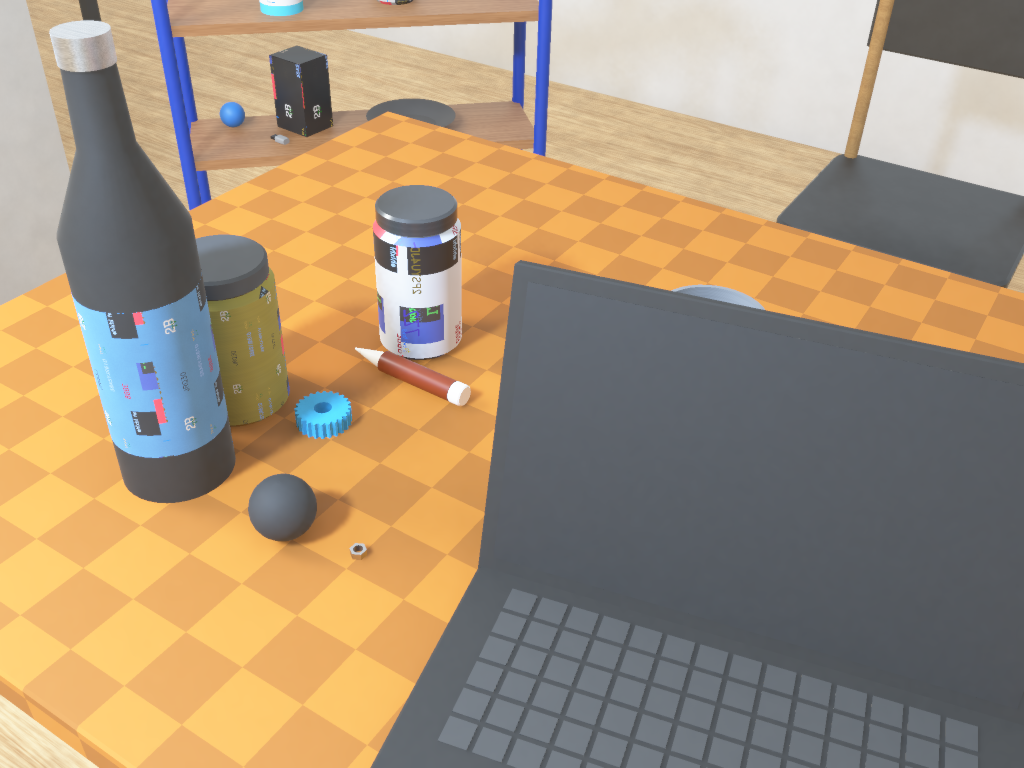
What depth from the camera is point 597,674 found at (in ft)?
1.842

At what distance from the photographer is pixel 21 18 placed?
2123 millimetres

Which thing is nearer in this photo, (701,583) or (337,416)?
(701,583)

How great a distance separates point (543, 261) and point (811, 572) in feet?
1.542

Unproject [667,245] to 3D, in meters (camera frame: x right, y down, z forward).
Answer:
(0.149, -0.133, 0.979)

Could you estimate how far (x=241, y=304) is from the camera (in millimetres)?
685

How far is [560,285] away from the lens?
0.549 m

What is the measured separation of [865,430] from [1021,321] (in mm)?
456

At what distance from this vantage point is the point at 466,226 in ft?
3.283

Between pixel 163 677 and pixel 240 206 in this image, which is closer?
pixel 163 677

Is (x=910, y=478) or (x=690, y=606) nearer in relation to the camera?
(x=910, y=478)

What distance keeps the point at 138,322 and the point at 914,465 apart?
436mm

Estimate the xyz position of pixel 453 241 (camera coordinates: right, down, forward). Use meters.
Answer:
(-0.044, -0.107, 0.765)

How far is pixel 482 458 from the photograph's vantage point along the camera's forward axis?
2.375 feet

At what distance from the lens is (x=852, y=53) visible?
321.0cm

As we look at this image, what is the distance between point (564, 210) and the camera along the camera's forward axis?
3.388ft

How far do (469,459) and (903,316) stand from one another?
1.380 feet
